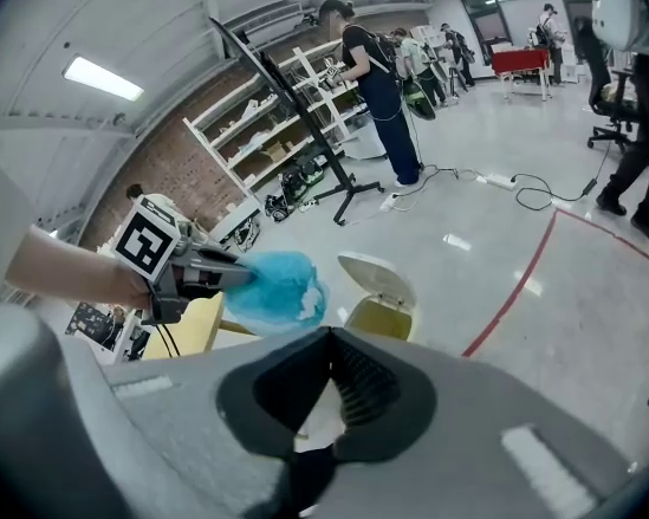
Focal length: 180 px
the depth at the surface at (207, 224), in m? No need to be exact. 3.13 m
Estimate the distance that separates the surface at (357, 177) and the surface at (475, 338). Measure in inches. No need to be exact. 79 in
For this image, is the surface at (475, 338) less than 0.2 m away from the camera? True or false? false
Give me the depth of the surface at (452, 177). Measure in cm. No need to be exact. 119 cm
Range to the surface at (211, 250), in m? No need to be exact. 0.25 m
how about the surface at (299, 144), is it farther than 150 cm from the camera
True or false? true
